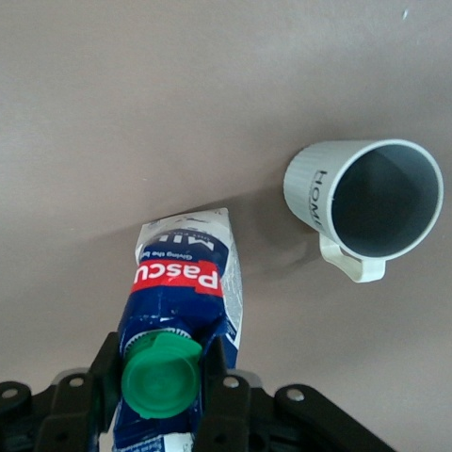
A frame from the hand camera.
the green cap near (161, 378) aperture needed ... 1.1 inches
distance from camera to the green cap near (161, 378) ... 5.3 inches
